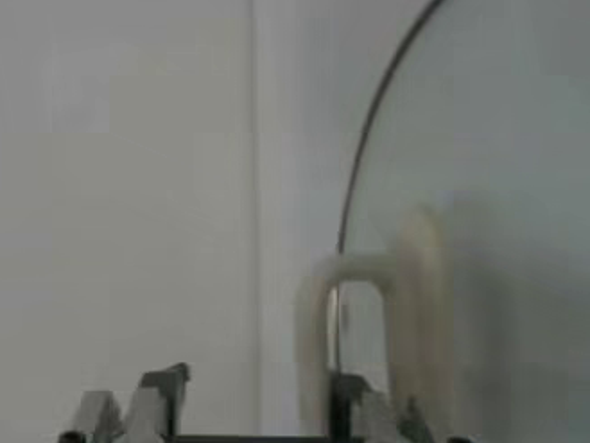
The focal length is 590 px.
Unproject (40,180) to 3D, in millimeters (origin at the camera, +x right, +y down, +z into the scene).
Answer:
(-235, -38, 521)

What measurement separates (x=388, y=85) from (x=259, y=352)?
33.4 cm

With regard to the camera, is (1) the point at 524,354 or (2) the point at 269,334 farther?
(2) the point at 269,334

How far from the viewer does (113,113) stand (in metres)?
0.54

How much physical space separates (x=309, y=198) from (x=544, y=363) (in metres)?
0.23

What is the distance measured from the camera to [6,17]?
1.704 ft

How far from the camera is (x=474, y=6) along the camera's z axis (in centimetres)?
22.6

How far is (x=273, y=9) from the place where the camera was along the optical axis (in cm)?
48.2

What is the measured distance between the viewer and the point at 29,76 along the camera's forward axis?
52.2 centimetres

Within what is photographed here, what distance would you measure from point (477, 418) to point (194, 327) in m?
0.34

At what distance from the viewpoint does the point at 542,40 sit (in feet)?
0.64

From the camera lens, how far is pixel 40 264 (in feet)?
1.70

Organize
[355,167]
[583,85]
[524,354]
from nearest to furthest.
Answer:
[583,85]
[524,354]
[355,167]

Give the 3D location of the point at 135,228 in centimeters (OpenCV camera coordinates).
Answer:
(-15.0, 0.7, 53.9)

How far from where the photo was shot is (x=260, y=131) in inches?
21.02

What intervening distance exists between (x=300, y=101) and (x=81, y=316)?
0.28m

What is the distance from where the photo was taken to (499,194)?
0.22 m

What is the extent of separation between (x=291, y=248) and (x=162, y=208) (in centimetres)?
15.7

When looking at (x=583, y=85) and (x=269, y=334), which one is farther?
(x=269, y=334)

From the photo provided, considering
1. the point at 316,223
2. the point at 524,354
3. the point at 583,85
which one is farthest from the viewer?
the point at 316,223

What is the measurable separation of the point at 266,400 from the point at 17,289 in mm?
249

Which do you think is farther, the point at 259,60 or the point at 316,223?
the point at 259,60

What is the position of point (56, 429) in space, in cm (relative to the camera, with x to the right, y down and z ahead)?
(-22.0, 19.2, 51.7)
